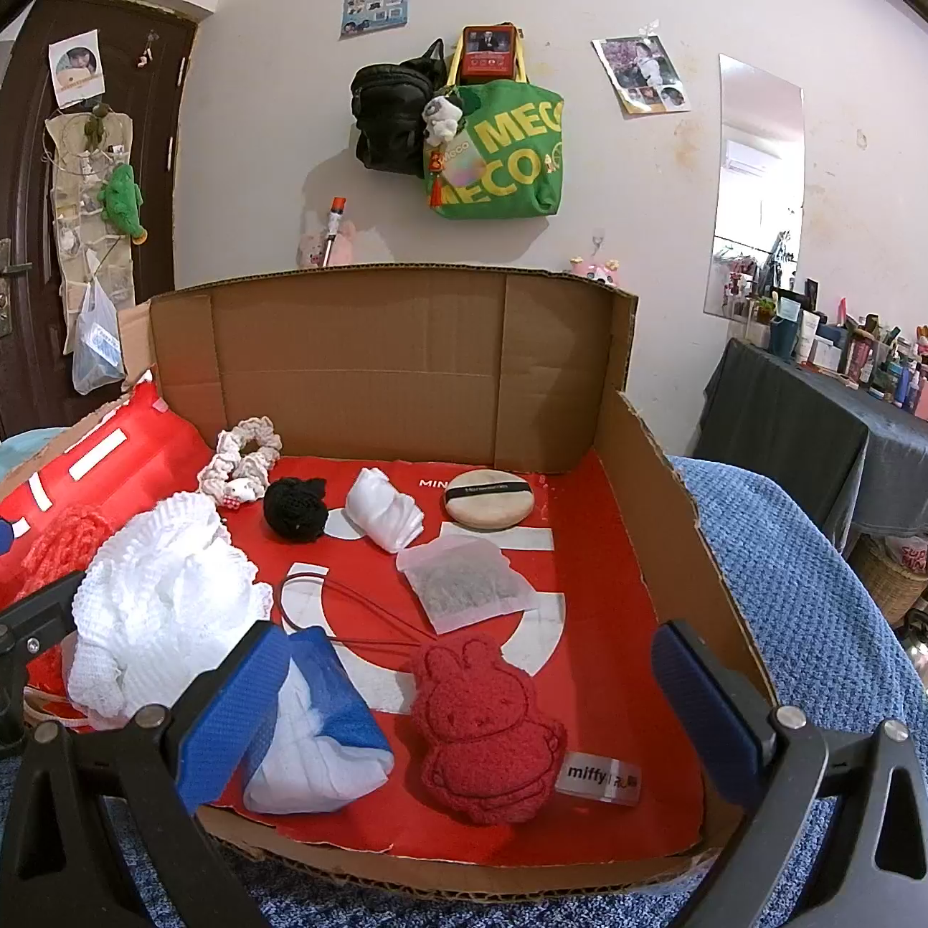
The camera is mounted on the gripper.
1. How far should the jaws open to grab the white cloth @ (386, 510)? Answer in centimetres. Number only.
3.1
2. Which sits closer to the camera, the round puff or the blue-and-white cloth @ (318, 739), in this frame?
blue-and-white cloth
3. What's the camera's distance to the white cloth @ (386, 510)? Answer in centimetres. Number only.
23.5
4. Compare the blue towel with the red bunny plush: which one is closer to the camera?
red bunny plush
